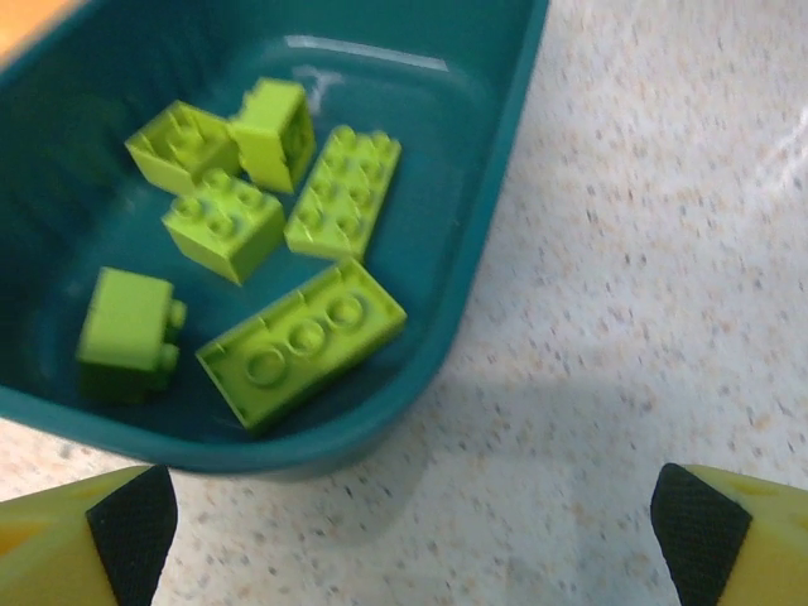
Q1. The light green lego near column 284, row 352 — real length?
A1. About 6.1 cm

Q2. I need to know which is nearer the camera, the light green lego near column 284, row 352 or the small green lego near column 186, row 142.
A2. The light green lego

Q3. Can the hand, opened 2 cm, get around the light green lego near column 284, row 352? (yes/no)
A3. No

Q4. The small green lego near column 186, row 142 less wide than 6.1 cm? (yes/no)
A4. Yes

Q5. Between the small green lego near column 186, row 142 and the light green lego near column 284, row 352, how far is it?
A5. About 10.3 cm

